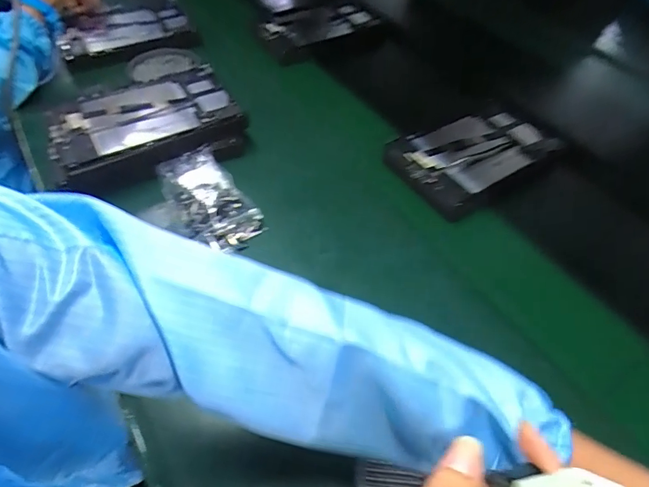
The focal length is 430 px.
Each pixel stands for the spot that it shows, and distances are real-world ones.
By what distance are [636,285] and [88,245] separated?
0.717 meters

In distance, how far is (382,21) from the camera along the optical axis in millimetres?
887

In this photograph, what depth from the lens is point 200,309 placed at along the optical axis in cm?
23.0

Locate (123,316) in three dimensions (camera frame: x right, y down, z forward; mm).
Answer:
(-104, 38, 221)

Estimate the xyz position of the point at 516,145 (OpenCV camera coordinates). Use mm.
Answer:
(292, -149, 649)

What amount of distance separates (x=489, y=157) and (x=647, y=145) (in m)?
0.680

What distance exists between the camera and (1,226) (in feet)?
0.677

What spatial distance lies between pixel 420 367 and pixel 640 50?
3.699ft

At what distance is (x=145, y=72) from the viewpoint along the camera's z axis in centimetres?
74.2

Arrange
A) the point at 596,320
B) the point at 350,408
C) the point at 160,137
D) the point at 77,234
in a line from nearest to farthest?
the point at 77,234 < the point at 350,408 < the point at 596,320 < the point at 160,137

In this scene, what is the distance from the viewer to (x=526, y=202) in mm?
613

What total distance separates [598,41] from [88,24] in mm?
1151

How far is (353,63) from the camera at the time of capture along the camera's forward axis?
39.42 inches

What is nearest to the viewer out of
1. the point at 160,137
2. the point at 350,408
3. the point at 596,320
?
the point at 350,408

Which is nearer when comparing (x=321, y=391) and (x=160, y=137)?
(x=321, y=391)

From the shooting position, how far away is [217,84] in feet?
2.147

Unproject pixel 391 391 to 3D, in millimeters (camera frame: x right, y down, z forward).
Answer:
(38, 83, 241)

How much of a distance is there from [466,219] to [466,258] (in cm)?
7.6

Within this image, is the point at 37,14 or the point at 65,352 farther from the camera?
the point at 37,14

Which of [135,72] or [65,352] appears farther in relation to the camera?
[135,72]

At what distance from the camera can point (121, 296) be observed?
0.728 feet

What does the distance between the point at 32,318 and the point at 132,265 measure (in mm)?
51

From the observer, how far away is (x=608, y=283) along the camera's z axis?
65.2 centimetres
